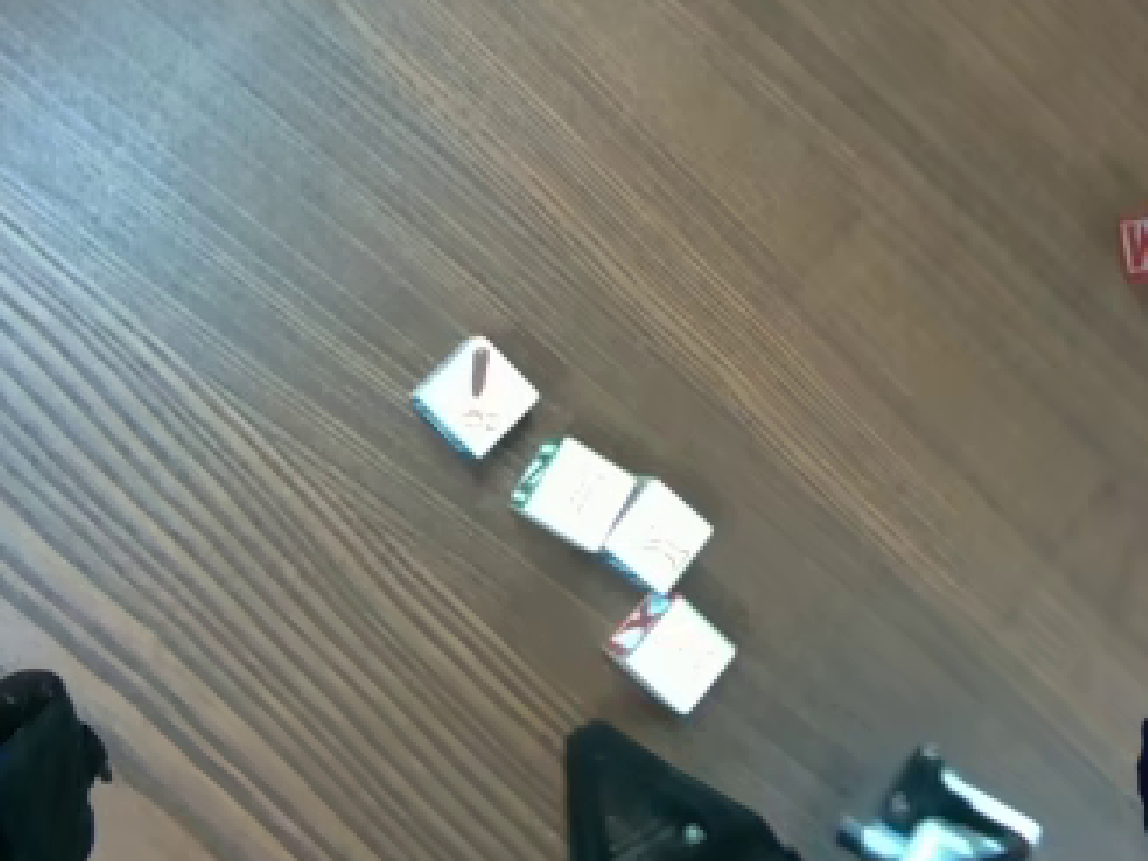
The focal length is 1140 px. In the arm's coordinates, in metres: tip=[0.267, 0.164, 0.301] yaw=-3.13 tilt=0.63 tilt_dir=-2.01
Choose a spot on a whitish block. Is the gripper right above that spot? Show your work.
Whitish block: at (673, 652)
Spot straight below the gripper: (358, 513)
Offset right in the picture: about 0.107 m
Offset up in the picture: about -0.047 m
Picture right, in the arm's axes = (cos(yaw), sin(yaw)) = (cos(-3.13), sin(-3.13)) = (-1.000, -0.012)
Picture up, in the arm's axes = (-sin(yaw), cos(yaw)) = (0.012, -1.000)
Move = offset right * picture right + offset up * picture up = 0.107 * (-1.000, -0.012) + (-0.047) * (0.012, -1.000) = (-0.108, 0.046) m
New position = tip + move = (0.267, 0.164) + (-0.108, 0.046) = (0.159, 0.210) m
Distance to move = sqrt((-0.108)^2 + 0.046^2) = 0.117 m
Lined up (within 0.02 m)? 0.117 >= 0.02, so no
